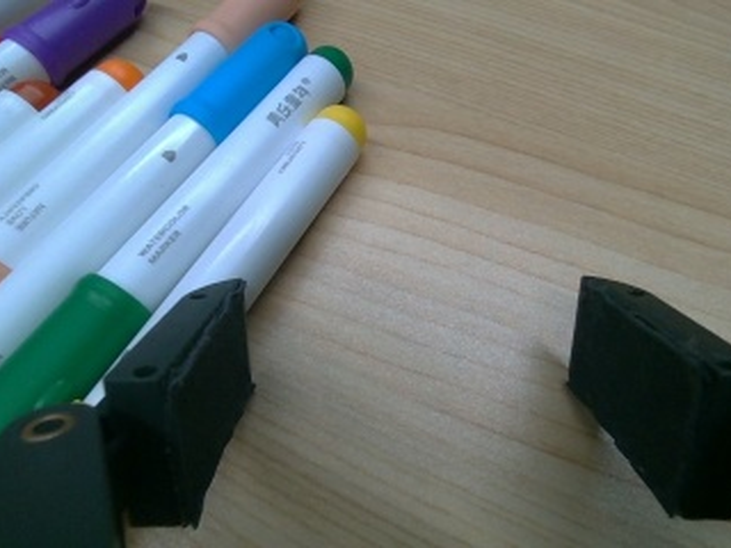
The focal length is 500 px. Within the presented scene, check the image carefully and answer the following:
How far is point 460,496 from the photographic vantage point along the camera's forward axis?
0.307ft

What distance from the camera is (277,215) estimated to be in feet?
0.36

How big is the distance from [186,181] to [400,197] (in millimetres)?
53

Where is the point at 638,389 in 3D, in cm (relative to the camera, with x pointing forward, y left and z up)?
(6.9, -3.8, -1.6)

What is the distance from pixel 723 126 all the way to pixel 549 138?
5.1 centimetres

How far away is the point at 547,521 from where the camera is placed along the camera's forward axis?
0.300ft

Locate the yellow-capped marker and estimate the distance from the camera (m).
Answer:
(275, 206), 0.110 m

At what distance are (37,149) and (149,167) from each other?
29 mm

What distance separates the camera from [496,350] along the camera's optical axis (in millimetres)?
108

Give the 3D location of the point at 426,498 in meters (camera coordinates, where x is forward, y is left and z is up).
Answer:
(0.093, -0.011, -0.043)

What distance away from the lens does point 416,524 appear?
0.09 metres

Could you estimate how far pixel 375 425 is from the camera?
0.10m

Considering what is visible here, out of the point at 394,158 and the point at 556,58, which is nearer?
the point at 394,158

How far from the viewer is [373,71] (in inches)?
6.05

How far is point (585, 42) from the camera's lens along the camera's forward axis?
0.526 ft

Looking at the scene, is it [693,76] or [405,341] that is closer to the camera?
[405,341]

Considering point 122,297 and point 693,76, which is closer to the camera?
point 122,297

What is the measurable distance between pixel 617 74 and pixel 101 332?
159 mm
